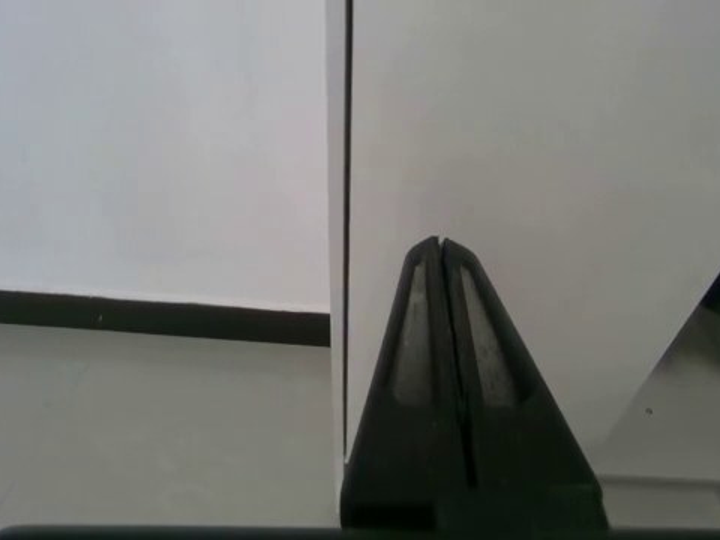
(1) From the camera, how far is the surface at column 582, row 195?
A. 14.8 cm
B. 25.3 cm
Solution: B
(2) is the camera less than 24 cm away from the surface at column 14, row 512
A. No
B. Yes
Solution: A
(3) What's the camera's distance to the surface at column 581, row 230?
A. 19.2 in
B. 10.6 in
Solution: B
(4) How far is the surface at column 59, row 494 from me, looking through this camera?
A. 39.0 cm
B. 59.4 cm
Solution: B
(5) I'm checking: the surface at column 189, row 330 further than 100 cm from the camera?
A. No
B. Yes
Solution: A
